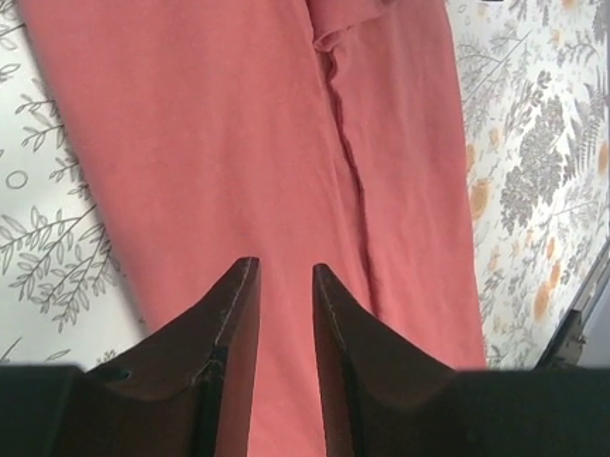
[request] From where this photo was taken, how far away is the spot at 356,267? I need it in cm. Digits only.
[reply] 30.2
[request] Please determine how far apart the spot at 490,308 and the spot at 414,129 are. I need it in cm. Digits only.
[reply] 21.8
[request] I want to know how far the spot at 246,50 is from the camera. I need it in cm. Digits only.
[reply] 22.5
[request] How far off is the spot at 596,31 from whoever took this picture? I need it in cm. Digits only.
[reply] 58.2
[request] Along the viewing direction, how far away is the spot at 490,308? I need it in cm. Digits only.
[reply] 47.6
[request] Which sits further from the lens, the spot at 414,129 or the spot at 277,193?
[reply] spot at 414,129
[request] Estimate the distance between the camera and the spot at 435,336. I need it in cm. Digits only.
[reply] 37.1
